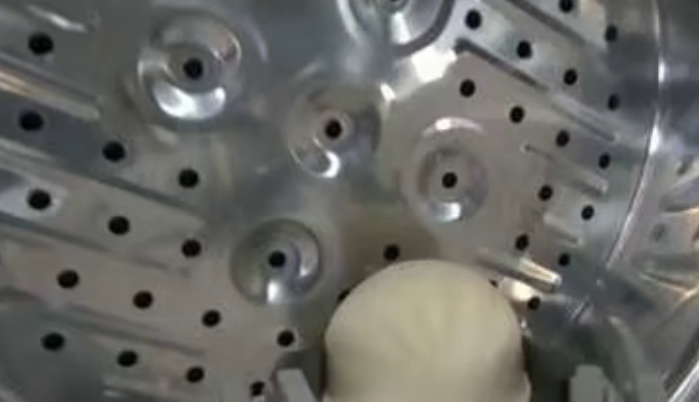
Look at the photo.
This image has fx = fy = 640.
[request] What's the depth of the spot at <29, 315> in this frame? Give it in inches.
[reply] 8.2 inches
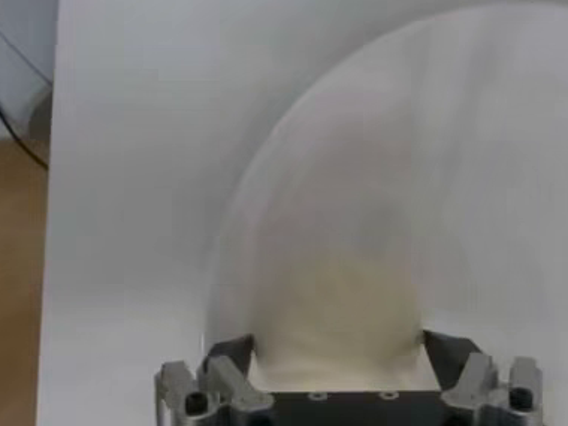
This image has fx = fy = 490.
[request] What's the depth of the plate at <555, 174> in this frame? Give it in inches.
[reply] 9.8 inches
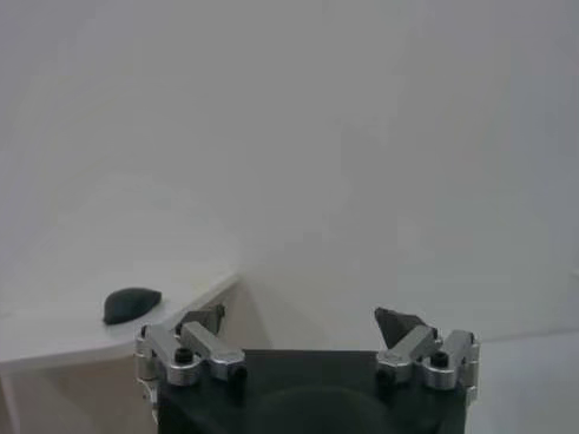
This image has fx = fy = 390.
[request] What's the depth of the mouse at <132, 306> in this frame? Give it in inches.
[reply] 22.1 inches
